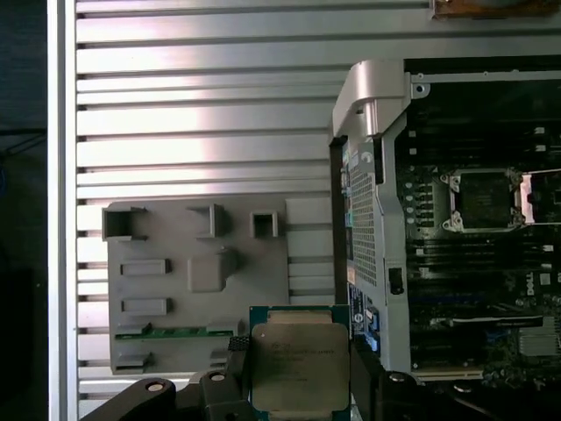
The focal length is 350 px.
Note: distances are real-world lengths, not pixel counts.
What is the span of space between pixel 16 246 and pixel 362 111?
143.7 cm

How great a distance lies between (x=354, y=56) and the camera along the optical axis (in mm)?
438

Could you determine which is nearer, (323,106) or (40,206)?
(323,106)

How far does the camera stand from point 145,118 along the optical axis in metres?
0.436

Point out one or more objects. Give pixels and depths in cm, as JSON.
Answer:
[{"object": "flat grey moulded fixture plate", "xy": [166, 284], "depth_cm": 41.9}]

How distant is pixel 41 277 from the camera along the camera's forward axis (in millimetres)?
1255

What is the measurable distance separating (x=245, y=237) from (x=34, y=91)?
1349 millimetres

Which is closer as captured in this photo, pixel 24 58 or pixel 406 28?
pixel 406 28

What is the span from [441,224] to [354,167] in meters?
0.141

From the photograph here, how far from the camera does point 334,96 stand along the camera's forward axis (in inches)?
17.14

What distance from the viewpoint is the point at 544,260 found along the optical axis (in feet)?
1.316

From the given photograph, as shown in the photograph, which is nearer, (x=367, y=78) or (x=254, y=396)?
(x=254, y=396)

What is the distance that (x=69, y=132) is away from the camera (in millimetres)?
435

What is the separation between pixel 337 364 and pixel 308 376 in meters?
0.014

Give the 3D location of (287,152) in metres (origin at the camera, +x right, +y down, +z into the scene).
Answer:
(0.010, -0.077, 0.433)

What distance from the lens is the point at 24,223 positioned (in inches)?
50.02

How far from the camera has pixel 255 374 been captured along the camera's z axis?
0.151 metres

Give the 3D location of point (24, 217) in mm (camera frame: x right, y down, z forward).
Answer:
(-939, 14, 1272)
